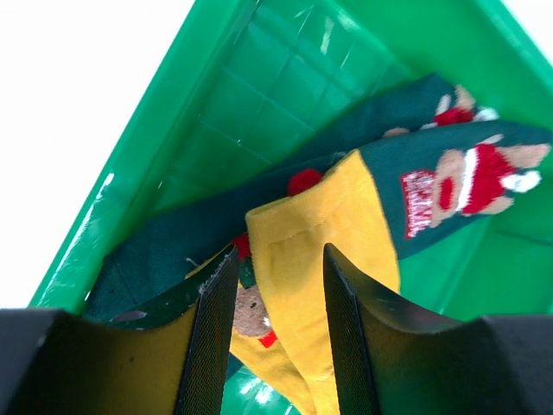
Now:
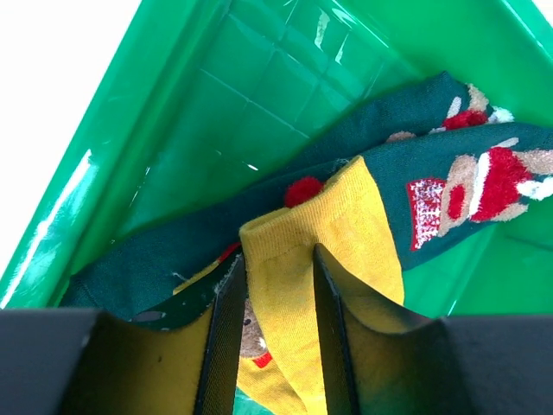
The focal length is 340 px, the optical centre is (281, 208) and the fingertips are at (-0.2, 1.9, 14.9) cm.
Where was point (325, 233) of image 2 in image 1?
[325, 220]
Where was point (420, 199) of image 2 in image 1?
[412, 190]
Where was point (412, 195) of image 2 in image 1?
[405, 187]
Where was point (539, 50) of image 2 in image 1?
[521, 57]
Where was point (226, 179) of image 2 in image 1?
[241, 167]
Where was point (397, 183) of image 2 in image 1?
[391, 175]
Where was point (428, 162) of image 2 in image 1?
[419, 156]
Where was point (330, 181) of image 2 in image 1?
[328, 172]
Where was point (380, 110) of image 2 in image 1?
[377, 107]
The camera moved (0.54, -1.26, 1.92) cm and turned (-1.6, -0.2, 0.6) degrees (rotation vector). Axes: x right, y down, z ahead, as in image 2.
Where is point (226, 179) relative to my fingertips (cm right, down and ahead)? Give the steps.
Match in image 1: (241, 167)
Lens distortion: small
Without the rotation = (241, 167) rotated by (1.6, 0.2, -0.6) degrees = (242, 158)
Disparity in y = 158 - 179 = -21 px
Pixels from centre = 158 - 208 = -50 px
Depth = (focal length * move down - pixels from centre * move ahead) / disparity = (340 * (-1.26) - (-50) * 1.92) / (-21) = (-428.4 - (-96)) / (-21) = -332.4 / (-21) = 15.8 cm
Right of the camera = (x - centre x) * depth / focal length = (226 - 281) * 15.8 / 340 = -2.6 cm
Down from the camera = (y - centre y) * depth / focal length = (179 - 208) * 15.8 / 340 = -1.3 cm
From the fingertips = (right, down, depth) - fingertips = (-2.6, -1.3, 15.8) - (-0.2, 1.9, 14.9) = (-2.4, -3.2, 0.9) cm
Between the fingers? no
